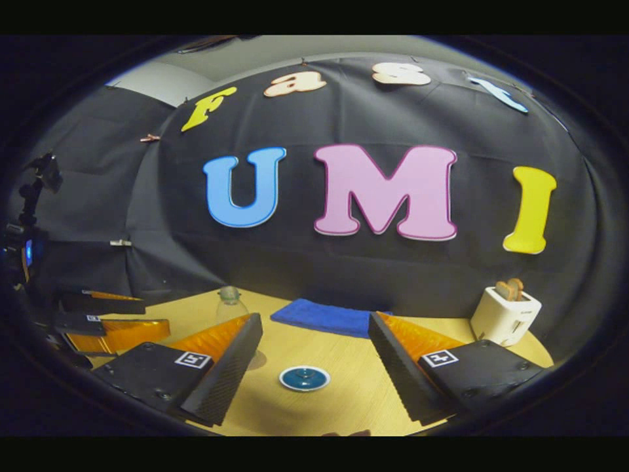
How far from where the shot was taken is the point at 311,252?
1.813ft

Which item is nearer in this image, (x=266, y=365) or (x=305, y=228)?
(x=266, y=365)

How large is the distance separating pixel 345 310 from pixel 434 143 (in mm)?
627

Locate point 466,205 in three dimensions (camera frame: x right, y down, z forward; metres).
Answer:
(0.390, -0.101, 0.383)

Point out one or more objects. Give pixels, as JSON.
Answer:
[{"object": "white toaster", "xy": [504, 314]}]

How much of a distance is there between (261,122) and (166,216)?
0.584 m

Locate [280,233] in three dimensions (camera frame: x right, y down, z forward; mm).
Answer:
(-99, -8, 572)

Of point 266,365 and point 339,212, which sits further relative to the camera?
point 339,212

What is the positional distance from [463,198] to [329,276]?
450mm

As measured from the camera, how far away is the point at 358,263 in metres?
0.515

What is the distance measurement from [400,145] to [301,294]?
569 mm

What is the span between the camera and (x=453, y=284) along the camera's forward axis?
429 mm

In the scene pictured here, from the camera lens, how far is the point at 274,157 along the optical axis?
0.524m

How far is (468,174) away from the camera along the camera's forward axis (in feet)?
1.188

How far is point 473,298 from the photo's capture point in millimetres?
407

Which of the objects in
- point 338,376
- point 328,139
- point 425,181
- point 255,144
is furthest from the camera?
point 255,144

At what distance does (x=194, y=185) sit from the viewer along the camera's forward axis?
0.647 m

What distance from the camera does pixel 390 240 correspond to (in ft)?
1.554
